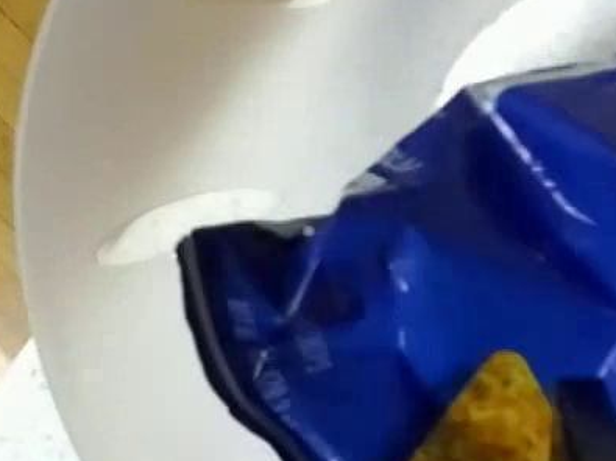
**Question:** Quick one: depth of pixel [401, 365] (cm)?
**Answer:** That's 17.1 centimetres.

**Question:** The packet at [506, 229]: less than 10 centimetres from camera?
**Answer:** no

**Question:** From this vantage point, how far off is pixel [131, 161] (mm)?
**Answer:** 235 millimetres, roughly.

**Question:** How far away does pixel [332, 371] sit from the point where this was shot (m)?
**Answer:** Around 0.171 metres.

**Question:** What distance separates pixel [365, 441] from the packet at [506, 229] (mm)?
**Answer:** approx 38 millimetres

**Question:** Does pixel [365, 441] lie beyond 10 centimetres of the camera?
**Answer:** yes

